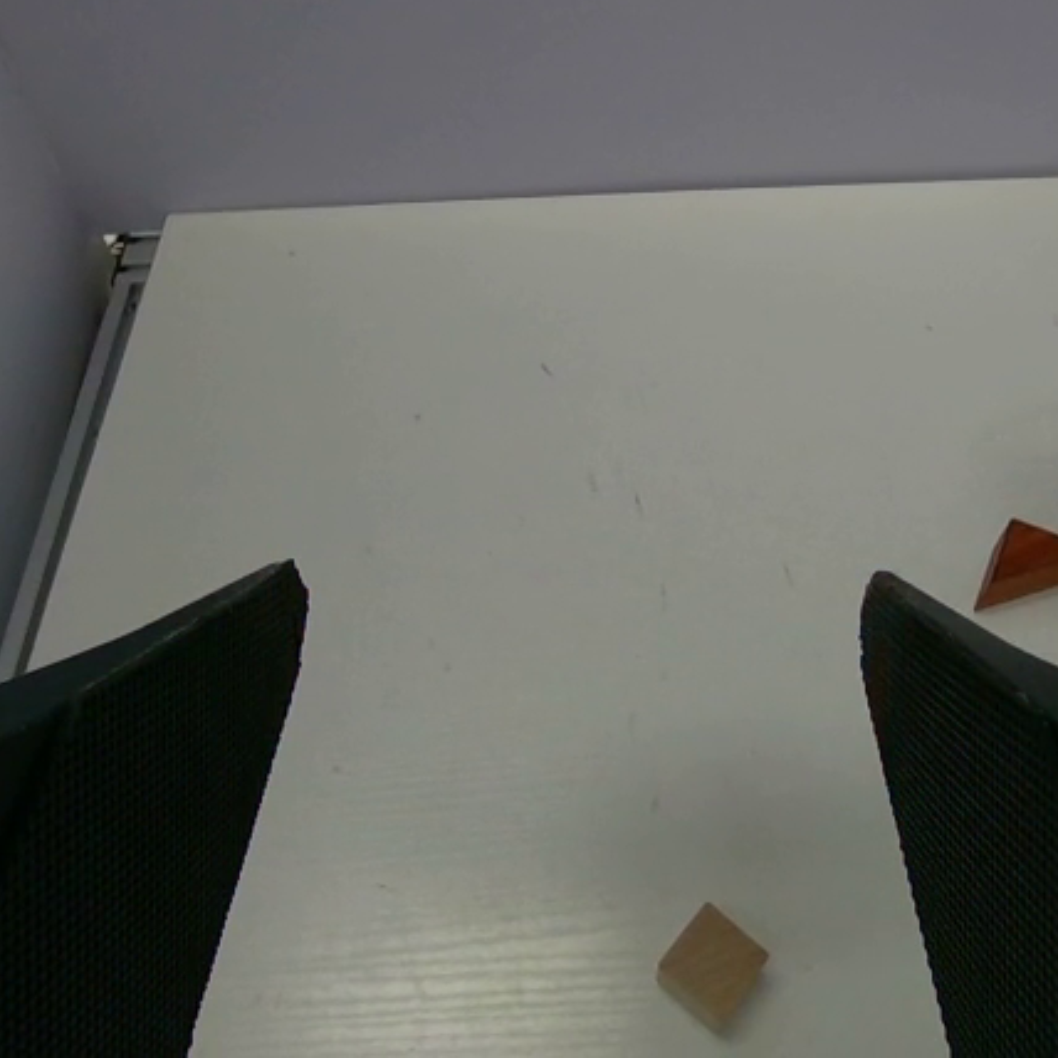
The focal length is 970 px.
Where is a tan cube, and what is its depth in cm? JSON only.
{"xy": [710, 965], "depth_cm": 35.6}
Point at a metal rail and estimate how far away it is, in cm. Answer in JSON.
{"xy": [77, 453], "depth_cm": 55.1}
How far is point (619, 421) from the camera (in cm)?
54.9
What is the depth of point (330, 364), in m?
0.574
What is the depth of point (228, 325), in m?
0.593
